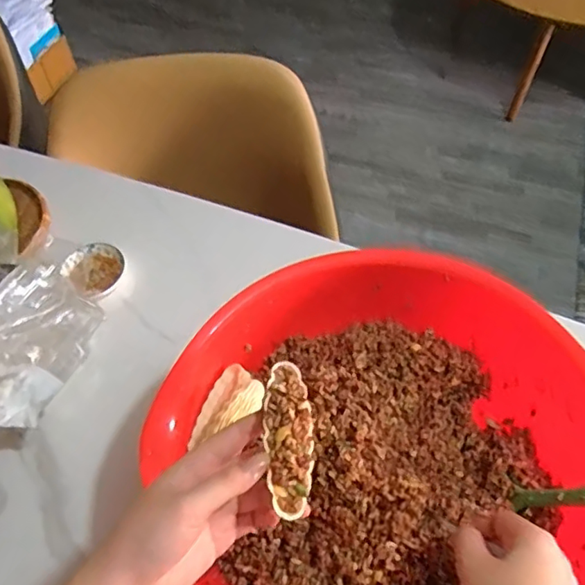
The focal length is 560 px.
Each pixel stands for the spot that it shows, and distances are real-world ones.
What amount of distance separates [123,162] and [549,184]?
1395 mm

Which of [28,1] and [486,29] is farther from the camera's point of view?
[486,29]

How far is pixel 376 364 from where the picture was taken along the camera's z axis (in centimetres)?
54.6

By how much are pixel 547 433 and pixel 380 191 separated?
4.482 ft

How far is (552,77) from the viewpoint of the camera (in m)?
2.064

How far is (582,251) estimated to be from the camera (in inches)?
66.57

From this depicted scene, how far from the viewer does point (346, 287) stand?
0.576 m

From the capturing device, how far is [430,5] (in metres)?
2.396

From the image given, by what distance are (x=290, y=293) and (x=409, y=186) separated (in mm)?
1390

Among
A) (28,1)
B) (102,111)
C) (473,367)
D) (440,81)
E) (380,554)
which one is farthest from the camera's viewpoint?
(440,81)

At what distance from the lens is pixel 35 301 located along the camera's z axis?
1.922ft

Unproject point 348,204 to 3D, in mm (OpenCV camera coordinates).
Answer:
(183, -287, 1800)

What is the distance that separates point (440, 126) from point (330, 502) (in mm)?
1796

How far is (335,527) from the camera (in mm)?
453

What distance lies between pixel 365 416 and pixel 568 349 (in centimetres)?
19.5

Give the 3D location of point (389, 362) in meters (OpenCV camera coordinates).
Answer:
(0.096, 0.070, 0.549)

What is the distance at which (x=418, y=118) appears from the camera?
6.707ft

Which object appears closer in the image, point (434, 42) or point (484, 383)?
point (484, 383)

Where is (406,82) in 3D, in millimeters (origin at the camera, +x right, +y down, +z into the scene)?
(447, -824, 2174)

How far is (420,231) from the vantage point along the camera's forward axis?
5.856 ft

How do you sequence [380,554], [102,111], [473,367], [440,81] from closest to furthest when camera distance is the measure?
1. [380,554]
2. [473,367]
3. [102,111]
4. [440,81]

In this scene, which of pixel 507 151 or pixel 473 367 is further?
pixel 507 151

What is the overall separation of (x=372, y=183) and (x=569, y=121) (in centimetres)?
79.6
